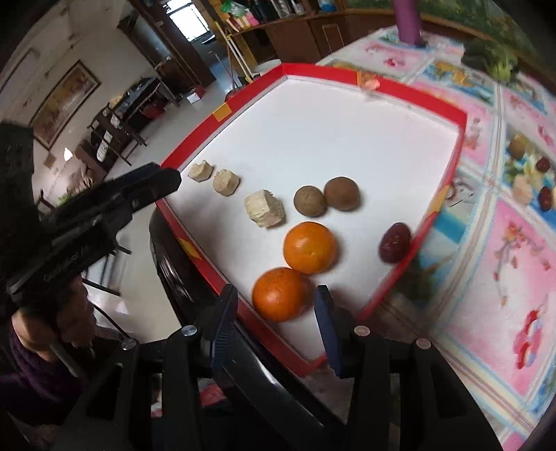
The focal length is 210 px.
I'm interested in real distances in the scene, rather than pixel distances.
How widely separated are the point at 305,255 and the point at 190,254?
0.10 meters

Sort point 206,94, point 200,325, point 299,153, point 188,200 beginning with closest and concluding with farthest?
point 200,325, point 299,153, point 188,200, point 206,94

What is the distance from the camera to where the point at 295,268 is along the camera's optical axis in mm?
124

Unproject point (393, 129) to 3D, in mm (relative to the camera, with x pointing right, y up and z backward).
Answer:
(109, 97, -158)

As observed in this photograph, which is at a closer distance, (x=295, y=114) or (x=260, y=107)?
(x=295, y=114)

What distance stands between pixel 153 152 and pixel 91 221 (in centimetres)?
282.2

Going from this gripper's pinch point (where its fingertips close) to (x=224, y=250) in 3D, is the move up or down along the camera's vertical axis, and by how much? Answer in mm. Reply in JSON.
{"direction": "up", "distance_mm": 24}

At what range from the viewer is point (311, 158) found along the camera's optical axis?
0.568ft

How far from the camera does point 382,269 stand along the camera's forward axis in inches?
4.64

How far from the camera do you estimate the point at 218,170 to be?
20.9 cm

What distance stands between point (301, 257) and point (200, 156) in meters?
0.19

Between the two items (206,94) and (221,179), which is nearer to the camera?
(221,179)

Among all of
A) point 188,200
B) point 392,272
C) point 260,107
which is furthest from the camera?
point 260,107

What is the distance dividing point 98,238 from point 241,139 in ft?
0.59

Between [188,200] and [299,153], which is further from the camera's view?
[188,200]

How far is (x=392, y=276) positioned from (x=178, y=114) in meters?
3.41

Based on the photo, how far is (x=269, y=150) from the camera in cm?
19.4

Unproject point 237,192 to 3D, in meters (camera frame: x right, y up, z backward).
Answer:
(-0.034, 0.038, -0.186)

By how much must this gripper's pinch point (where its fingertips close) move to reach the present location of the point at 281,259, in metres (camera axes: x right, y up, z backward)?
(0.003, 0.020, -0.015)

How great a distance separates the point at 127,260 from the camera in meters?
1.55

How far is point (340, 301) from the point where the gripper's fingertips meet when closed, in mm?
39

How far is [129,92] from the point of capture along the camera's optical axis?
2.27 metres

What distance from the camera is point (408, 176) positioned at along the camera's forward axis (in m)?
0.14

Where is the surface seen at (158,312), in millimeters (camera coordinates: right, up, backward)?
(-764, -510, -1182)

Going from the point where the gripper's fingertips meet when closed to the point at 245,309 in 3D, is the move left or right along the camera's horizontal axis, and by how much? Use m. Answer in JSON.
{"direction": "left", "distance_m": 0.021}

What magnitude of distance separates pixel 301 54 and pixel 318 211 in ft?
5.24

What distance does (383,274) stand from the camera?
0.12 meters
